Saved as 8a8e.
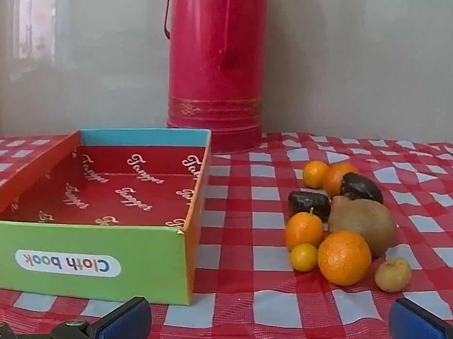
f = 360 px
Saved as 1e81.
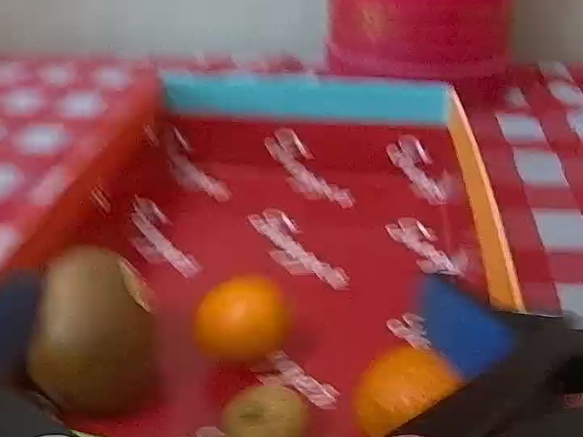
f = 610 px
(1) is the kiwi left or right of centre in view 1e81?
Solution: left
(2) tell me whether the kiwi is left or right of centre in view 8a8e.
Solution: right
